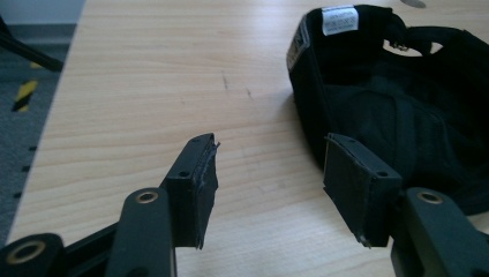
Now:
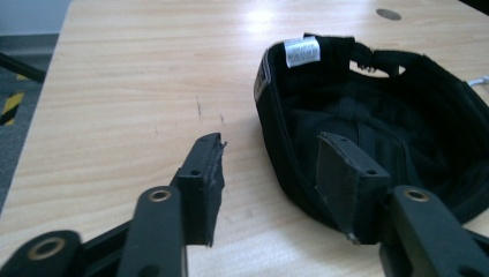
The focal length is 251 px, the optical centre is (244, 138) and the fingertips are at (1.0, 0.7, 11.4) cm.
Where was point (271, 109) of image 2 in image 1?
[309, 74]
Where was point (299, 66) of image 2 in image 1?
[335, 35]
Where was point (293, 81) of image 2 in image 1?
[326, 53]
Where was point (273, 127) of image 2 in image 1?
[311, 93]
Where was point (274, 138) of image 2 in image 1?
[311, 106]
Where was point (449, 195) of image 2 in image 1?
[485, 176]
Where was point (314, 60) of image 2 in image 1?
[351, 29]
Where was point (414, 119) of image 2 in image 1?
[447, 100]
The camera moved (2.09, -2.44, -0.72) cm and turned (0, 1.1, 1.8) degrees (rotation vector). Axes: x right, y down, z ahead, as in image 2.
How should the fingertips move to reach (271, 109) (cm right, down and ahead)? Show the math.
Same point in image 1: (309, 74)
Lens distortion: small
Corrected for the turn = (309, 74) rotated by (0, -1.1, -1.8) degrees = (302, 72)
Shift in y = 72 - 109 = -37 px
Pixels from centre = 72 - 138 = -66 px
Depth = (focal length · move down - pixels from centre · move ahead) / shift = (251 · (-2.44) - (-66) · (-0.72)) / (-37) = (-612.44 - 47.52) / (-37) = -659.96 / (-37) = 17.8 cm
Right of the camera = (x - centre x) · depth / focal length = (271 - 244) · 17.8 / 251 = 1.9 cm
Down from the camera = (y - centre y) · depth / focal length = (109 - 138) · 17.8 / 251 = -2.1 cm
From the fingertips = (right, down, depth) - fingertips = (1.9, -2.1, 17.8) - (1.0, 0.7, 11.4) = (0.9, -2.8, 6.4) cm
Would the fingertips close on that exact spot? no
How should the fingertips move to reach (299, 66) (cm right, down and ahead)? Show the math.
Same point in image 1: (335, 35)
Lens distortion: small
Corrected for the turn = (335, 35) rotated by (0, -1.1, -1.8) degrees = (326, 33)
Shift in y = 33 - 66 = -33 px
Pixels from centre = 33 - 138 = -105 px
Depth = (focal length · move down - pixels from centre · move ahead) / shift = (251 · (-2.44) - (-105) · (-0.72)) / (-33) = (-612.44 - 75.6) / (-33) = -688.04 / (-33) = 20.8 cm
Right of the camera = (x - centre x) · depth / focal length = (299 - 244) · 20.8 / 251 = 4.6 cm
Down from the camera = (y - centre y) · depth / focal length = (66 - 138) · 20.8 / 251 = -6.0 cm
From the fingertips = (right, down, depth) - fingertips = (4.6, -6.0, 20.8) - (1.0, 0.7, 11.4) = (3.6, -6.7, 9.4) cm
Would the fingertips close on that exact spot? no
